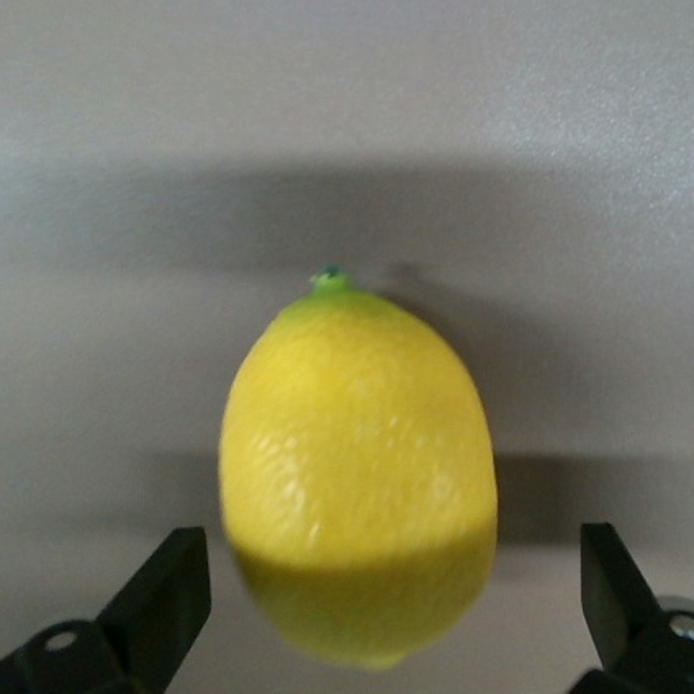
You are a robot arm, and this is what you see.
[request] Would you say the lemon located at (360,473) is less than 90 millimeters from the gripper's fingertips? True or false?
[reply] true
